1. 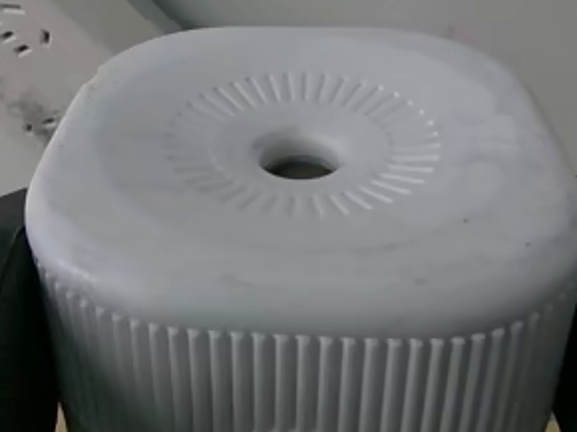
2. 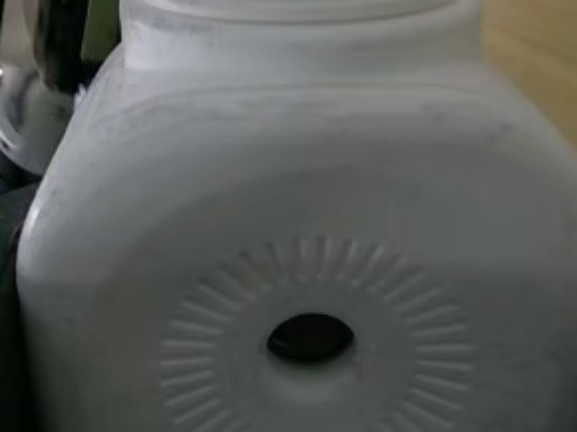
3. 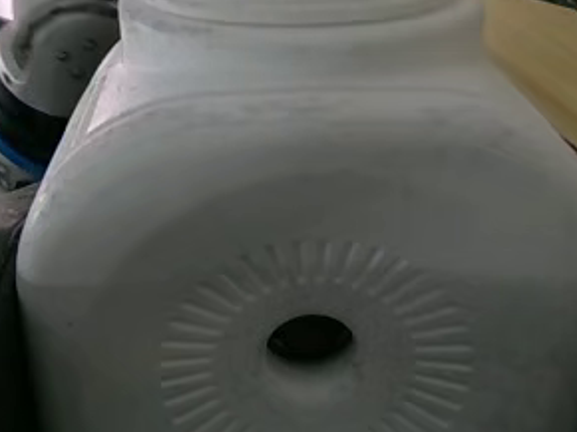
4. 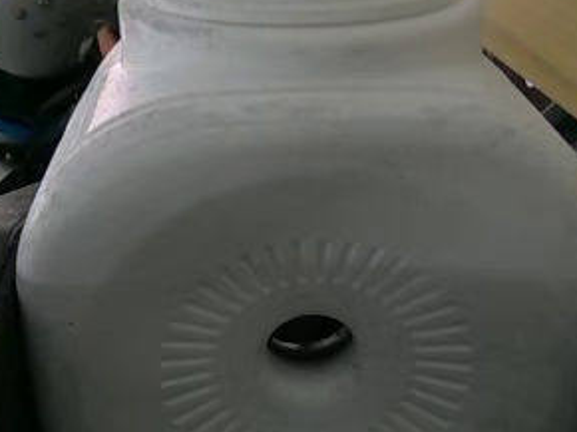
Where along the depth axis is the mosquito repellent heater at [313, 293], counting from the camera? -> 73mm
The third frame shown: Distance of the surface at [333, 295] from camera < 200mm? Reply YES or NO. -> YES
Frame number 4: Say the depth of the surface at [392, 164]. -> 65mm
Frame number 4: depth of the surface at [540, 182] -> 68mm
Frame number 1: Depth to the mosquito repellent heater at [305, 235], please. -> 71mm
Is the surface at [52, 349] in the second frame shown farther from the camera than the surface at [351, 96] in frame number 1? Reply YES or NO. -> NO
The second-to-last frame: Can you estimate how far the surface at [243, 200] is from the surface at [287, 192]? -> 4mm
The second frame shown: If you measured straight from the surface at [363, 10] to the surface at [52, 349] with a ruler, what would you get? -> 42mm
